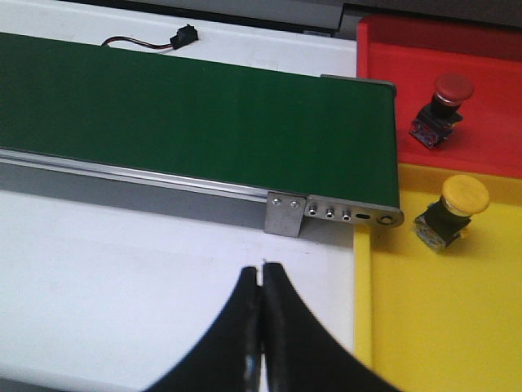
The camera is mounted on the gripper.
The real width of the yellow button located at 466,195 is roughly 0.037 m.
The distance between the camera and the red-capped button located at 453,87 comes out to 0.402 m.
